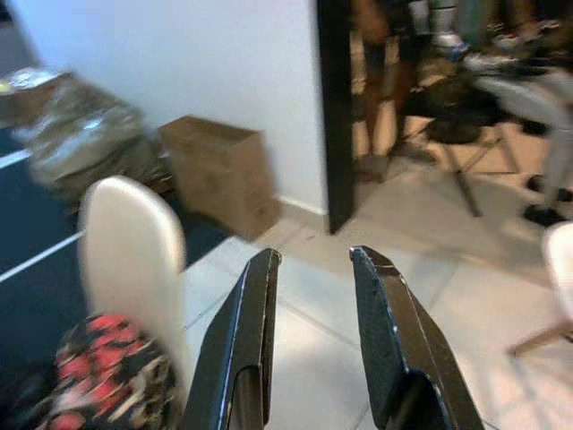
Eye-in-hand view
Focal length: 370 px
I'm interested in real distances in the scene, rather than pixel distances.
distance from the spot at pixel x=154, y=408 to the spot at pixel x=204, y=371 is roughly 429 mm
Measured from the camera, the spot at pixel x=226, y=348 is 70 mm away.
The distance from the camera to the spot at pixel x=154, y=408 is 424 mm.
The scene depth at the spot at pixel x=252, y=377 is 64 mm.
